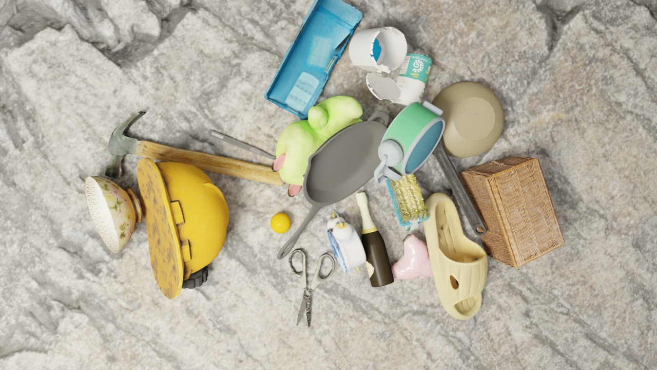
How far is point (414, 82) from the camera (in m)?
0.870
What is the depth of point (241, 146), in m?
0.903
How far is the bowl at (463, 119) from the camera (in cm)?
91.5
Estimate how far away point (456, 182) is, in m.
0.900
